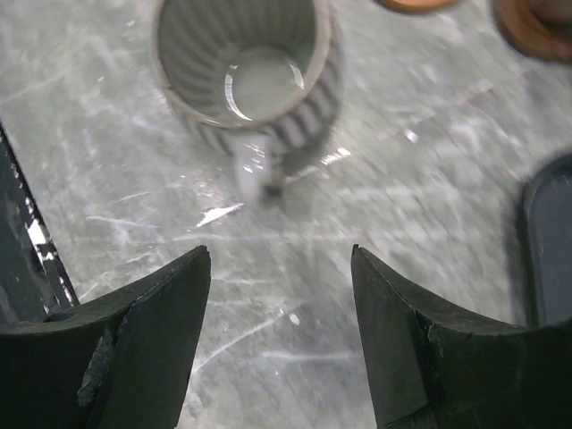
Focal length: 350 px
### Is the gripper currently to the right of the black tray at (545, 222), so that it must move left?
No

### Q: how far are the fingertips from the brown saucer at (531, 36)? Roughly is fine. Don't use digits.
Two hundred twelve millimetres

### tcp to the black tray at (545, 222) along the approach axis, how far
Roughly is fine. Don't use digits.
Fifty-six millimetres

